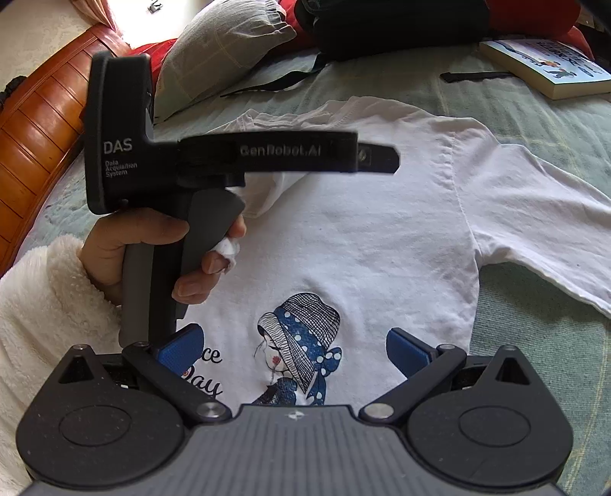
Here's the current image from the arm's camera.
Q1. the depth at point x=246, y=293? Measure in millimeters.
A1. 236 mm

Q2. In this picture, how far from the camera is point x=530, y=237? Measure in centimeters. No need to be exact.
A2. 17 cm

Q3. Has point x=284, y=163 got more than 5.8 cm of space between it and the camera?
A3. yep

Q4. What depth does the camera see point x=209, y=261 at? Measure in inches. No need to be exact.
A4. 7 in

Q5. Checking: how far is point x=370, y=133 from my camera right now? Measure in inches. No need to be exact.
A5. 11 in

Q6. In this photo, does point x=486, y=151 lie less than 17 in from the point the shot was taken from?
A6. yep

